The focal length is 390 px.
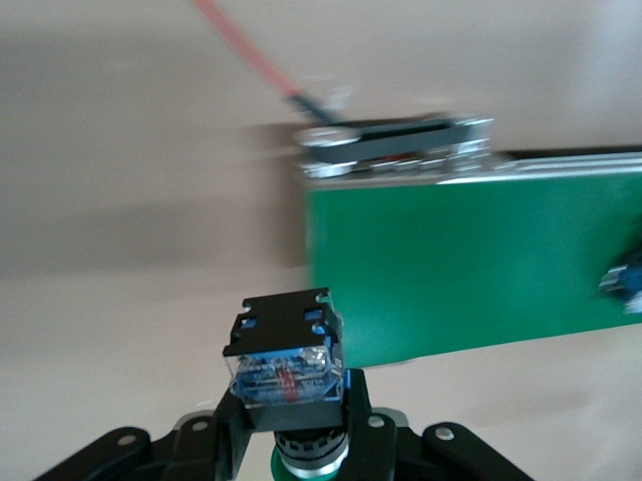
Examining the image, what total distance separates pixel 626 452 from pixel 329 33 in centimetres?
86.0

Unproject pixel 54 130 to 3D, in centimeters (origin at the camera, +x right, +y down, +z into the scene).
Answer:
(-16.3, -6.9, 23.3)

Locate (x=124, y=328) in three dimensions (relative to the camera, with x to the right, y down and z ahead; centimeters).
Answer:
(-16.4, 6.9, 31.9)

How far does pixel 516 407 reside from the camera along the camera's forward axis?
1.706ft

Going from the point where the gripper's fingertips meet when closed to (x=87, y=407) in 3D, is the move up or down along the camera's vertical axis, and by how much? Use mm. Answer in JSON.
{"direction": "down", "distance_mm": 88}

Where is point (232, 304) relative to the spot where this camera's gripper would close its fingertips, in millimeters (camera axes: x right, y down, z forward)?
(-67, -12, 165)

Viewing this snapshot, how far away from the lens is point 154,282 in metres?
0.302

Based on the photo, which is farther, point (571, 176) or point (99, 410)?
point (99, 410)

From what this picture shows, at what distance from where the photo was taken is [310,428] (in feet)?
0.453

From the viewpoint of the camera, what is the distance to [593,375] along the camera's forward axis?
519 millimetres

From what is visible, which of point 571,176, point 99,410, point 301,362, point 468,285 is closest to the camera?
point 301,362

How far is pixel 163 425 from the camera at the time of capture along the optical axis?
391 mm

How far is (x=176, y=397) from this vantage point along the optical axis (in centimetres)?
37.3

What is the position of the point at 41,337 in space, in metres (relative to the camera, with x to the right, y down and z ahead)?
(-0.225, 0.074, 0.307)

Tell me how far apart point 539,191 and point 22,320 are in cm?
38.2

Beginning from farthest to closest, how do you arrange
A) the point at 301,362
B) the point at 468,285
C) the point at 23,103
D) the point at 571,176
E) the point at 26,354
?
the point at 26,354, the point at 468,285, the point at 571,176, the point at 23,103, the point at 301,362

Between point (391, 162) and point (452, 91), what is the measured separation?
0.090m

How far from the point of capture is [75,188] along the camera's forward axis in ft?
0.830

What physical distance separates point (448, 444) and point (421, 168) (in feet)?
0.536

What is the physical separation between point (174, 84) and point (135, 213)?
93mm

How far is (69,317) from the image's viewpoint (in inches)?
11.89

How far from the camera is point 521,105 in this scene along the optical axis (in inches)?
11.34

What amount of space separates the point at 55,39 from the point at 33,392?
0.289m

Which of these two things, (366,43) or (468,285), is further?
(468,285)

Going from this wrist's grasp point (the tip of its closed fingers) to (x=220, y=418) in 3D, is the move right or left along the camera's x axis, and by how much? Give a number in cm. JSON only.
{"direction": "left", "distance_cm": 2.2}

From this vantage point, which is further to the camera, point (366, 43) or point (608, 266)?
point (608, 266)

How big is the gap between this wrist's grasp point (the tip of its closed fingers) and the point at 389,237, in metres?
0.114
